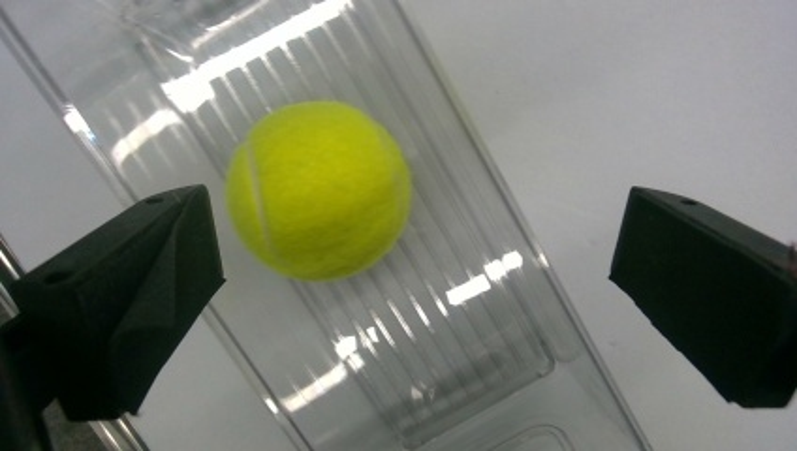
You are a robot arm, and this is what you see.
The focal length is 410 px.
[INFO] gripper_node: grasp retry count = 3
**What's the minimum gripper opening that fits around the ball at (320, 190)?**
I'd estimate 2.4 inches.

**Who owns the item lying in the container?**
The photo can't tell me that.

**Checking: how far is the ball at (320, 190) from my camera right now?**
I'd say 4.7 inches.

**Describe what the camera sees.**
A bright yellow-green tennis ball rests in a clear plastic container with a ribbed bottom, which sits on a pale surface. Two dark gripper fingers reach in from the left and right edges of the photo. Bright reflections shine on the clear plastic.

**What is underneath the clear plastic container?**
The clear plastic container is on a pale, whitish surface.

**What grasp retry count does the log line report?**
The log line reports a grasp retry count of 3.

